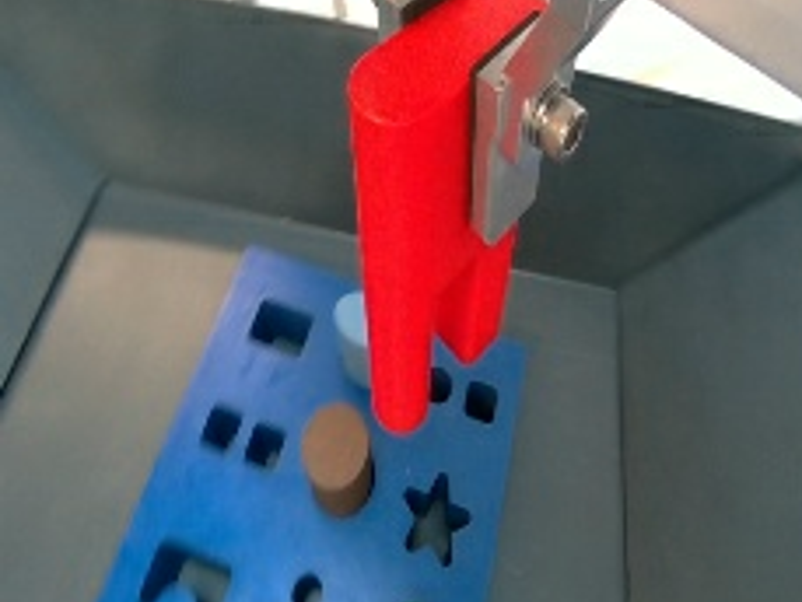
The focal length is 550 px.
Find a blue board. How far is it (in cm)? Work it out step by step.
Pixel: (229, 589)
Endpoints: (162, 452), (489, 577)
Apparent size = √((489 − 162)² + (577 − 452)²) = 350 px
Physical size ≈ 22.7 cm
Distance from the camera = focal length × physical size ÷ apparent size = 550 × 22.7 ÷ 350 = 35.7 cm
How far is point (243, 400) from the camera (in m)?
0.386
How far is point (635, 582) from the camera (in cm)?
39.2
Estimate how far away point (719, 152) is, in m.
0.410
